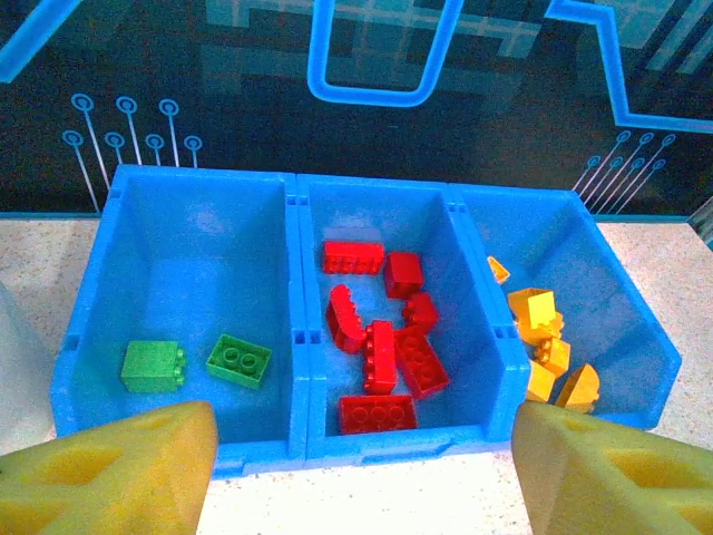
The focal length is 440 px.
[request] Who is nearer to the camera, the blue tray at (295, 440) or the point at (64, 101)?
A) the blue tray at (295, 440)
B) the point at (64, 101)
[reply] A
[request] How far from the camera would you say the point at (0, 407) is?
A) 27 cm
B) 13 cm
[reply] A
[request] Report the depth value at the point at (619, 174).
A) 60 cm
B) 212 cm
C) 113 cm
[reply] A
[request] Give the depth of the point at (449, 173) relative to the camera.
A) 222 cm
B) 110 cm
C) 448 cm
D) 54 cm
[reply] D
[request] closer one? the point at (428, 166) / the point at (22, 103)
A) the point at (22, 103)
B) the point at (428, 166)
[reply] A
